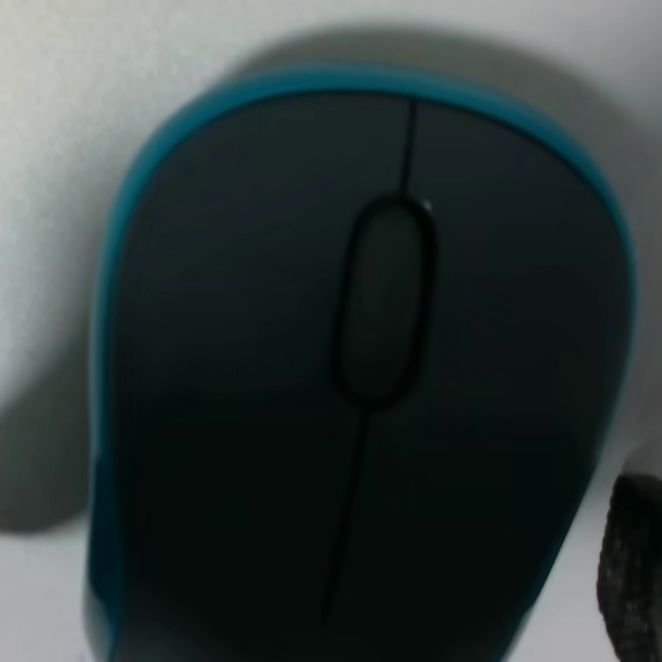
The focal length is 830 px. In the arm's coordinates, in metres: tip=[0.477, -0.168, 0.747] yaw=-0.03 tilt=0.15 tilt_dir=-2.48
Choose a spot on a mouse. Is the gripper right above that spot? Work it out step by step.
Mouse: pixel (363, 316)
Where the gripper would land: (285, 484)
Error right in the image ≈ 0.010 m
Error up in the image ≈ 0.043 m
Image right, in the arm's axes = (cos(yaw), sin(yaw)) = (cos(-0.03), sin(-0.03)) = (1.000, -0.030)
Image up, in the arm's axes = (-sin(yaw), cos(yaw)) = (0.030, 1.000)
Move = error right * image right + error up * image up = 0.010 * (1.000, -0.030) + 0.043 * (0.030, 1.000) = (0.011, 0.043) m
Goal = tip + move = (0.477, -0.168) + (0.011, 0.043) = (0.488, -0.125) m
Length of the move = sqrt(0.011^2 + 0.043^2) = 0.044 m
Lined up (within 0.02 m)? 0.044 >= 0.02, so no
